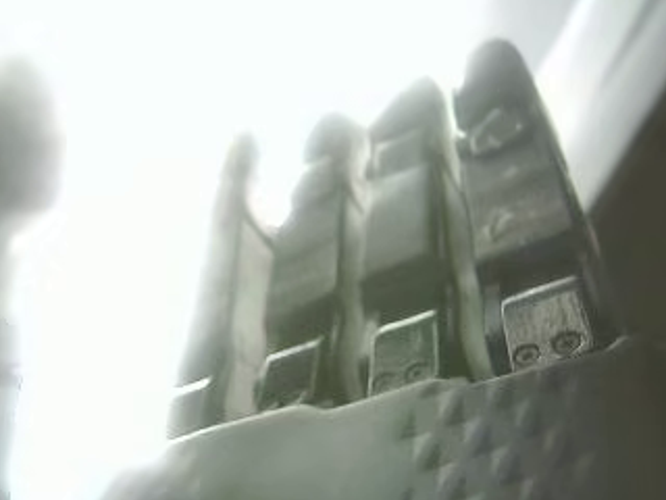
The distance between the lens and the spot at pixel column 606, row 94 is 34.1 centimetres.
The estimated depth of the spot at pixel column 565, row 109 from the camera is 34.8 centimetres.
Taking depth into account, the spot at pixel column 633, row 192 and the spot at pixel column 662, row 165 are 1.7 centimetres apart.
